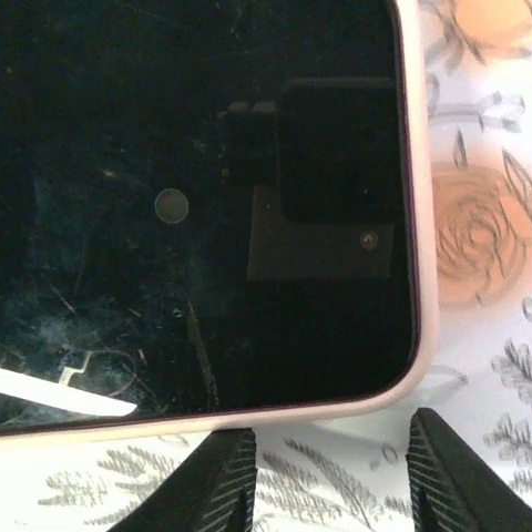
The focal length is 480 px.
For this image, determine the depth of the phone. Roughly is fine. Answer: 83 millimetres
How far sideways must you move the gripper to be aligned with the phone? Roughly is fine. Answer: left: 34 millimetres
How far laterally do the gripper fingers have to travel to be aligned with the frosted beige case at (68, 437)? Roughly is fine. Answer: left: 52 millimetres
